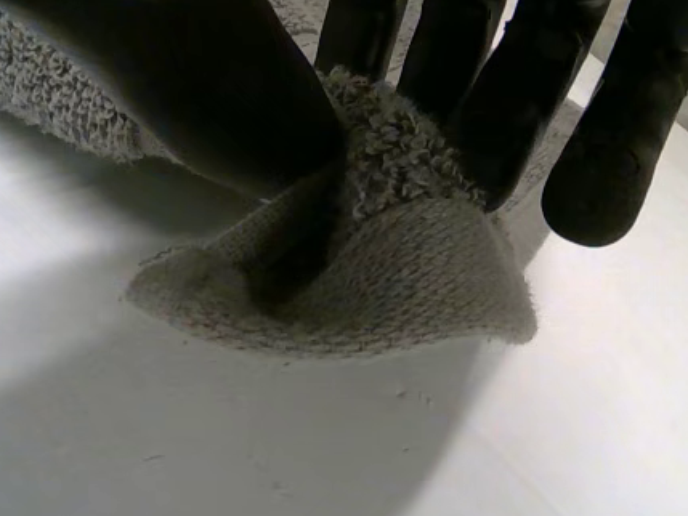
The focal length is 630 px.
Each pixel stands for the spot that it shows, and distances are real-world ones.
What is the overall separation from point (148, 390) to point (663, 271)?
25.0 centimetres

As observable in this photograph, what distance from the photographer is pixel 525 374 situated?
181 mm

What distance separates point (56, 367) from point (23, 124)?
7.2 cm

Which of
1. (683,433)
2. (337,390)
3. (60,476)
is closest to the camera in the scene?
(60,476)

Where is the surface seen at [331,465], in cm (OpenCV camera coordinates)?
(-0.2, 4.3, 13.1)

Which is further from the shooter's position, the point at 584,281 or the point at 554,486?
the point at 584,281

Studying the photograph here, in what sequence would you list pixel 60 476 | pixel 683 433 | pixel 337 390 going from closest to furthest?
pixel 60 476 < pixel 337 390 < pixel 683 433

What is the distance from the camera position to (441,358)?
0.549 ft

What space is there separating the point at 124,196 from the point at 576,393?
13.9cm

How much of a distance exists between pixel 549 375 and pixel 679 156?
391 mm

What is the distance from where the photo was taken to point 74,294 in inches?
5.21

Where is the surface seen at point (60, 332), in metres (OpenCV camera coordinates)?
(-0.054, 0.014, 0.125)

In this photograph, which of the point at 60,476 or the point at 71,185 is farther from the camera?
the point at 71,185

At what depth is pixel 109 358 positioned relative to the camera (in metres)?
0.126

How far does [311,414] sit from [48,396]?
0.167 ft

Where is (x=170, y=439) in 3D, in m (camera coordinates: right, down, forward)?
(-0.032, 0.034, 0.120)

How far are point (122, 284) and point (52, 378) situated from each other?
2.6cm

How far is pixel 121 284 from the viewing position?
13.8cm

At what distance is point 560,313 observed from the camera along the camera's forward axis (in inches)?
8.47

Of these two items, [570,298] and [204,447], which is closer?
[204,447]

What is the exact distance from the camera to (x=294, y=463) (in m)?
0.128

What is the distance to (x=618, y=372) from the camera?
0.207 m

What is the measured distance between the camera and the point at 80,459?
11.1 centimetres
